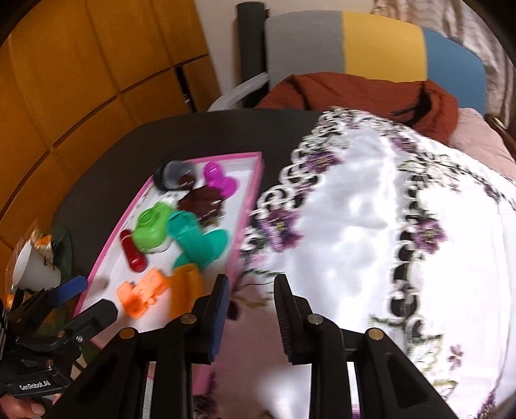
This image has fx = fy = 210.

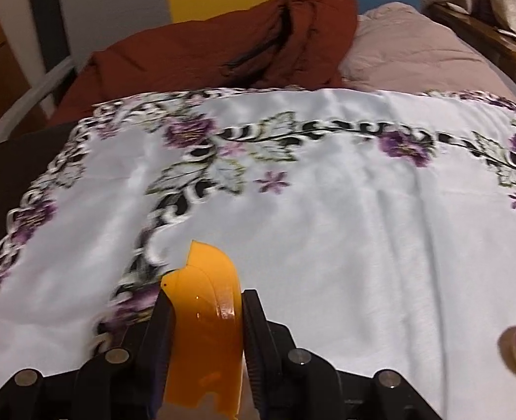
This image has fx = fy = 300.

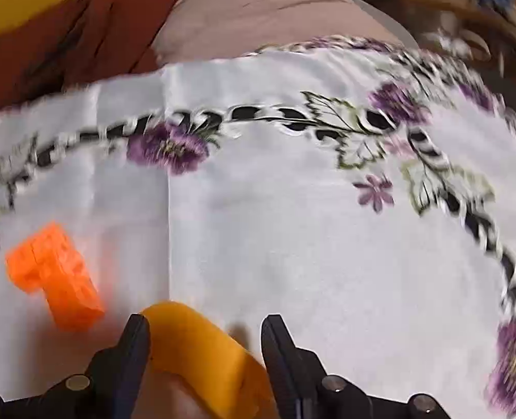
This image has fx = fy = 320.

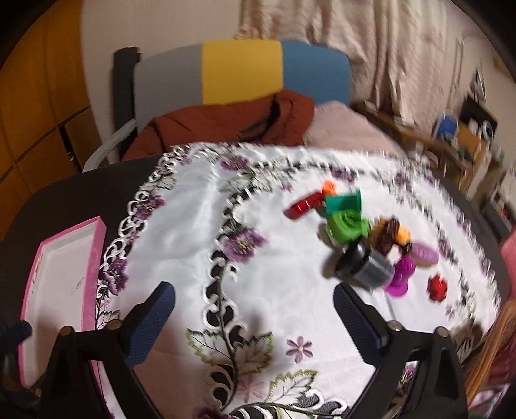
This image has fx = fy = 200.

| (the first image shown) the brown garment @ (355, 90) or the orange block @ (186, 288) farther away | The brown garment |
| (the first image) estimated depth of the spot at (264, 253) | 21.1 cm |
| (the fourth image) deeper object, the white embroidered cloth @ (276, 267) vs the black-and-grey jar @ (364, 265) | The white embroidered cloth |
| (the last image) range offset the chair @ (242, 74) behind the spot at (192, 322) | 53.5 cm |
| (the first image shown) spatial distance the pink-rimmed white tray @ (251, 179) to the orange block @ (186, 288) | 15.2 cm |
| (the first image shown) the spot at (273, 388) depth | 11.8 cm |
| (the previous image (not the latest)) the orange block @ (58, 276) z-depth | 13.4 cm |
